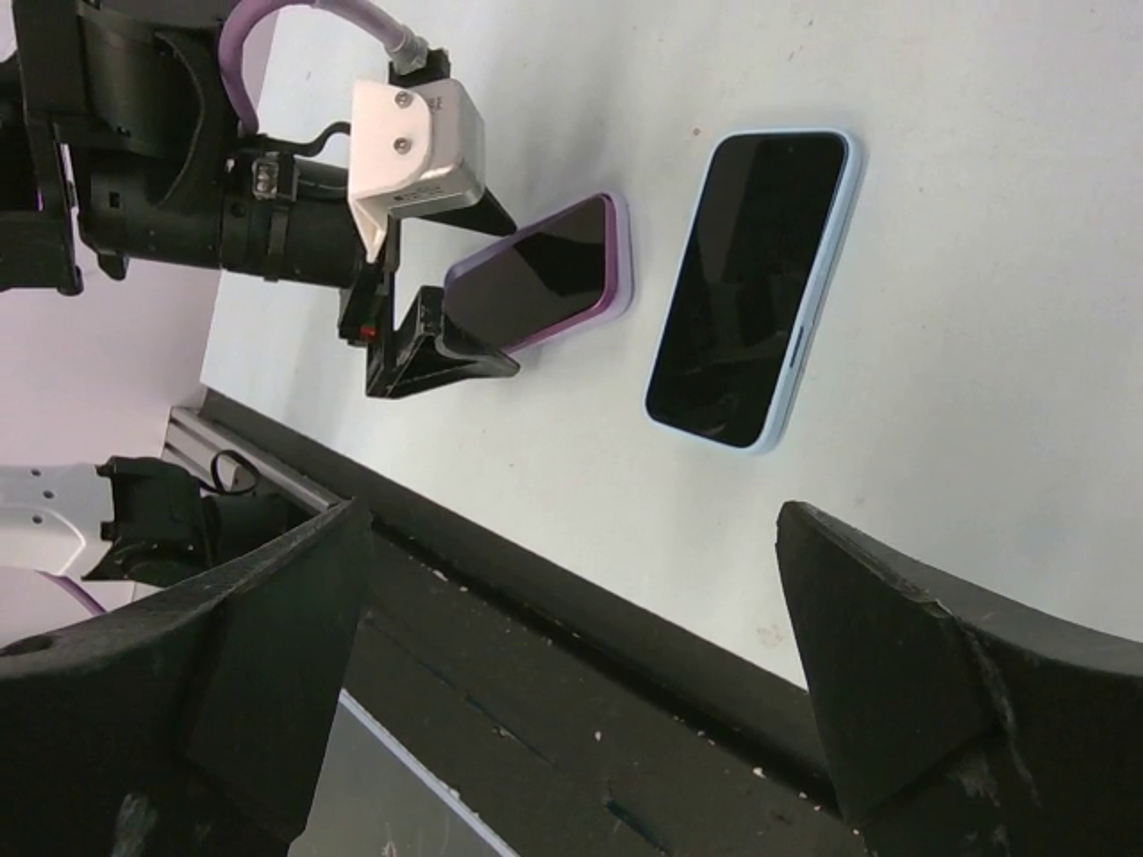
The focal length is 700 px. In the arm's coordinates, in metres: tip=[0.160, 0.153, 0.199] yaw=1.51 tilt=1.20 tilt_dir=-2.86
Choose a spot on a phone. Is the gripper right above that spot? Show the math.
Phone: at (775, 200)
Spot straight below the gripper: (870, 533)
Offset right in the image ≈ -0.025 m
Offset up in the image ≈ 0.150 m
Image right, in the arm's axes = (cos(yaw), sin(yaw)) = (cos(1.51), sin(1.51)) = (0.061, 0.998)
Image up, in the arm's axes = (-sin(yaw), cos(yaw)) = (-0.998, 0.061)
Move = offset right × image right + offset up × image up = -0.025 × (0.061, 0.998) + 0.150 × (-0.998, 0.061) = (-0.151, -0.016) m
New position = tip + move = (0.160, 0.153) + (-0.151, -0.016) = (0.009, 0.137) m
Length of the move = √((-0.151)² + (-0.016)²) = 0.152 m
Lined up (within 0.02 m)? 0.152 ≥ 0.02, so no
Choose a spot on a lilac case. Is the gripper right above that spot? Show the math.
Lilac case: at (617, 295)
Spot straight below the gripper: (870, 533)
Offset right in the image ≈ -0.120 m
Offset up in the image ≈ 0.129 m
Image right, in the arm's axes = (cos(yaw), sin(yaw)) = (cos(1.51), sin(1.51)) = (0.061, 0.998)
Image up, in the arm's axes = (-sin(yaw), cos(yaw)) = (-0.998, 0.061)
Move = offset right × image right + offset up × image up = -0.120 × (0.061, 0.998) + 0.129 × (-0.998, 0.061) = (-0.136, -0.112) m
New position = tip + move = (0.160, 0.153) + (-0.136, -0.112) = (0.024, 0.041) m
Length of the move = √((-0.136)² + (-0.112)²) = 0.176 m
Lined up (within 0.02 m)? 0.176 ≥ 0.02, so no
